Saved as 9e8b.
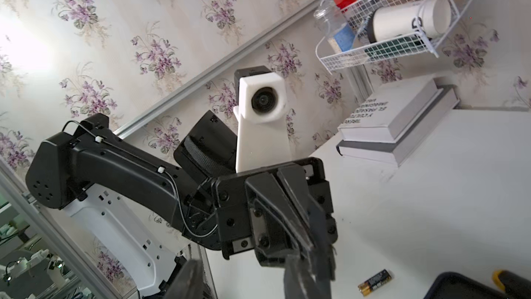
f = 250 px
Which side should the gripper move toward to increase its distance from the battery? Left
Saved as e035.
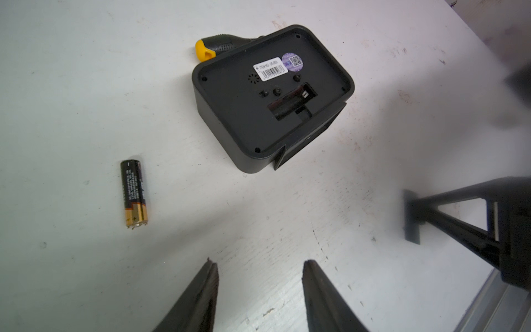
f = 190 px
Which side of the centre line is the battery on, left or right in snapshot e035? Left
